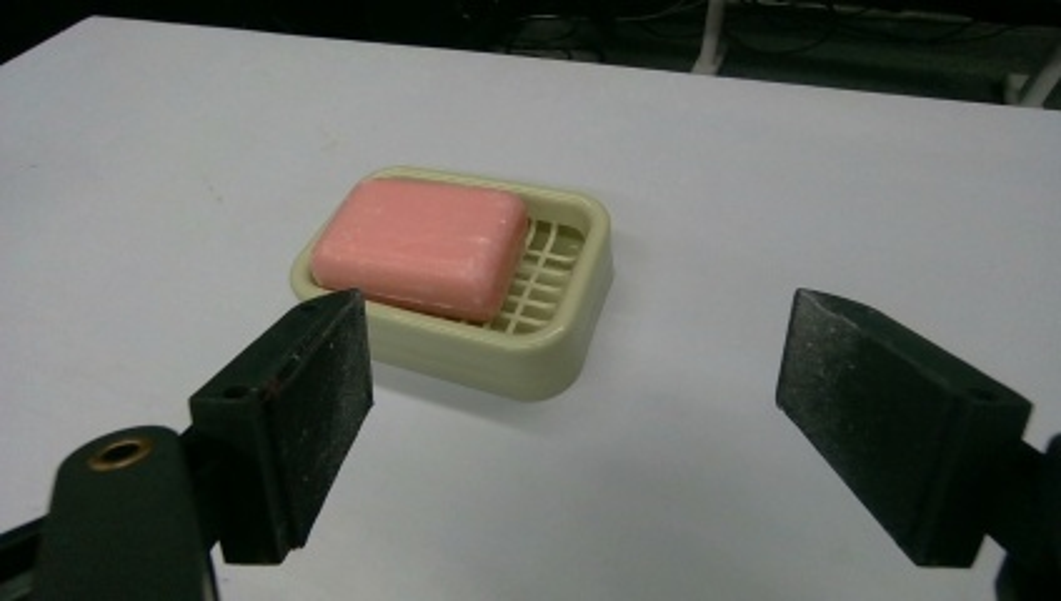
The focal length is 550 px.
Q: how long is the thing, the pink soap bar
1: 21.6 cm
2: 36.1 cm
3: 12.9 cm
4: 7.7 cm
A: 4
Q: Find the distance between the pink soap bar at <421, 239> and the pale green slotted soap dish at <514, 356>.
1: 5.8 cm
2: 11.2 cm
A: 1
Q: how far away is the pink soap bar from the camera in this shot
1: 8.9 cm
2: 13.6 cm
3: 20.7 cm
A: 3
